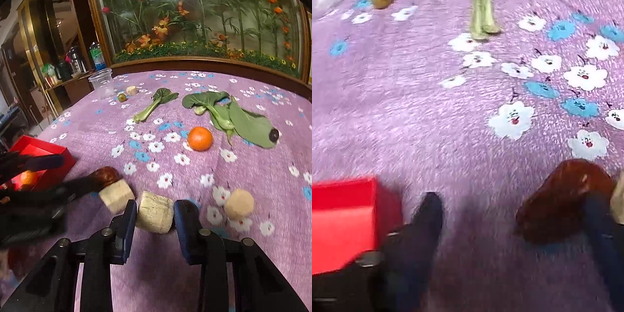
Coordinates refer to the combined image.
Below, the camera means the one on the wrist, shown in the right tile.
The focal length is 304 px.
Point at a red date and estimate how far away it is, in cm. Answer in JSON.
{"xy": [562, 202], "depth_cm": 12.8}
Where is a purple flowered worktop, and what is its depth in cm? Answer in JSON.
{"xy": [416, 103], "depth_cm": 19.8}
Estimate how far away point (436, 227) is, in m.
0.11
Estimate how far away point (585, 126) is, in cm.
17.3
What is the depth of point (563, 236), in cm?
13.2
